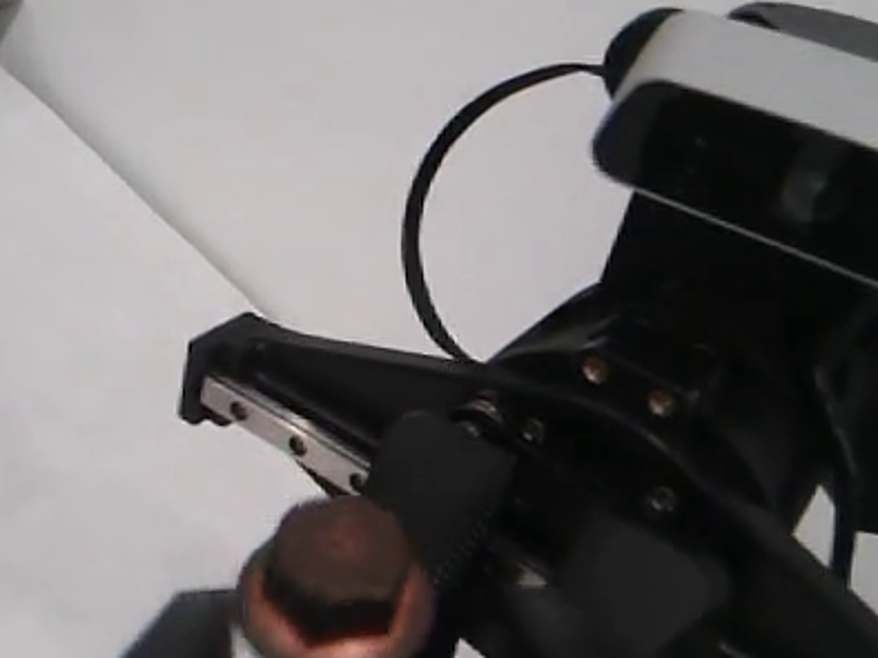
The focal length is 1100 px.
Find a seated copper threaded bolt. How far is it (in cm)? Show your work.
Location: (335, 596)
Opposite edges: (251, 638), (413, 553)
Size in the image = sqrt((413 - 251)^2 + (638 - 553)^2) = 183 px
Physical size: about 1.7 cm
Depth = focal length * physical size / size in the image = 1100 * 1.7 / 183 = 10.2 cm
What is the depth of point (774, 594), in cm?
17.2
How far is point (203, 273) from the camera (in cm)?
82.2
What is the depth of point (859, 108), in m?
0.163
